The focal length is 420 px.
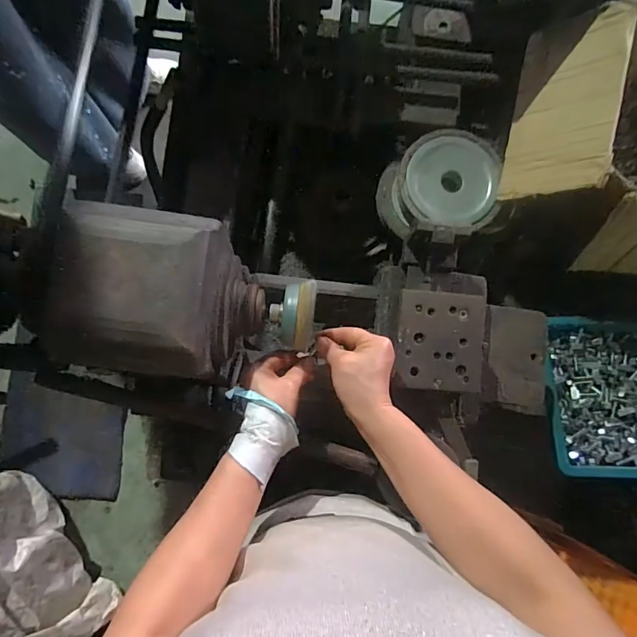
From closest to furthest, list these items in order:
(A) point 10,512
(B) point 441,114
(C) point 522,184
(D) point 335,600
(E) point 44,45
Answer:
(D) point 335,600 → (C) point 522,184 → (B) point 441,114 → (E) point 44,45 → (A) point 10,512

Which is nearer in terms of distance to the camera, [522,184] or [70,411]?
[522,184]

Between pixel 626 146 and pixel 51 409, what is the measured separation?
1549 mm

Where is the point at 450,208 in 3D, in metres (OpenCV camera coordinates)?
(0.200, -0.162, 0.663)

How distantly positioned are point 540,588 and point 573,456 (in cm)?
41.6

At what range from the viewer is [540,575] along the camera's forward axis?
305mm

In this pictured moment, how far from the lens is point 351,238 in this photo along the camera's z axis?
0.782m

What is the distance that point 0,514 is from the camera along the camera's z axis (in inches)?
38.64

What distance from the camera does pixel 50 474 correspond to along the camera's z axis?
1238mm

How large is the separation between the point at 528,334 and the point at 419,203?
0.244m

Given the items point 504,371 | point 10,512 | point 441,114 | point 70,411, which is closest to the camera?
point 504,371

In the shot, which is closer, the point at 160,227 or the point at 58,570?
the point at 160,227

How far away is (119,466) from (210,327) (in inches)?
43.81

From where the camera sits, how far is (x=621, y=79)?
586 millimetres

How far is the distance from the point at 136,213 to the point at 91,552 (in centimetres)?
126.2

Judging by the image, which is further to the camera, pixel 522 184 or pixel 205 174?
pixel 205 174

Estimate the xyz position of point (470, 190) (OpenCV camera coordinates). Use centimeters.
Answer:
(22.9, -19.0, 66.6)

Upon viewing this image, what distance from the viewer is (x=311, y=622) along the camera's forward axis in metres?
0.195

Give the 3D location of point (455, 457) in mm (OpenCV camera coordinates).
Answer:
(158, 163, 480)

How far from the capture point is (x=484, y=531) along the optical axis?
12.97 inches

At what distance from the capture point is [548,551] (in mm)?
322

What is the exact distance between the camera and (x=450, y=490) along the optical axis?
34.8 centimetres

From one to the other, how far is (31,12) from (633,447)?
133.5cm
